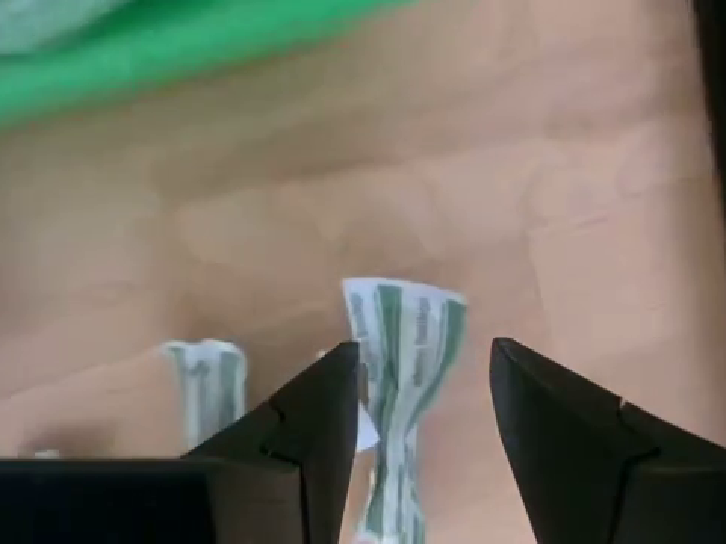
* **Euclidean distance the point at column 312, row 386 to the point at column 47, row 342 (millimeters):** 93
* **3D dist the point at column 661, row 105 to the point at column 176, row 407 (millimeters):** 166
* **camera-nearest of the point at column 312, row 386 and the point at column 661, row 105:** point at column 312, row 386
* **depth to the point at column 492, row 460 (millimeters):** 154
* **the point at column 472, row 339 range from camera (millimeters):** 146
